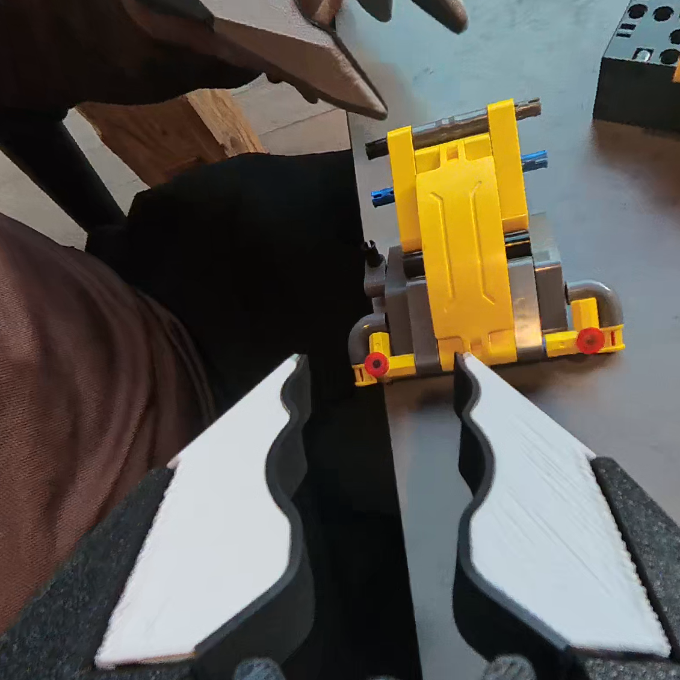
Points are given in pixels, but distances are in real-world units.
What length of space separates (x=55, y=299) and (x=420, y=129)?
0.709 feet

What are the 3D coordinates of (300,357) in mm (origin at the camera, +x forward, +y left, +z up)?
(140, 11, -6)

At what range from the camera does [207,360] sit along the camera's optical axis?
0.351 meters

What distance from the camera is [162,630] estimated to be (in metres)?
0.061

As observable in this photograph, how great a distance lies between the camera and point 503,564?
2.64 inches

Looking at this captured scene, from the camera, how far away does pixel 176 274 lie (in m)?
0.370

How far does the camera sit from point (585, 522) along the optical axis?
74 millimetres

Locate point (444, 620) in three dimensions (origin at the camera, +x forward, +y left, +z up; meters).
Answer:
(0.134, -0.032, -0.086)

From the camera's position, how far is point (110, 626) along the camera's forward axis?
0.206ft

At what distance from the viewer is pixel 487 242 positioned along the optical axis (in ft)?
0.474

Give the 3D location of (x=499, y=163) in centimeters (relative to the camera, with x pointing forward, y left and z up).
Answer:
(15.2, -4.9, 5.2)

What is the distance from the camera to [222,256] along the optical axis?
0.367 meters

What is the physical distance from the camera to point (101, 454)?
0.252 metres

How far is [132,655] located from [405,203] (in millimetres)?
139
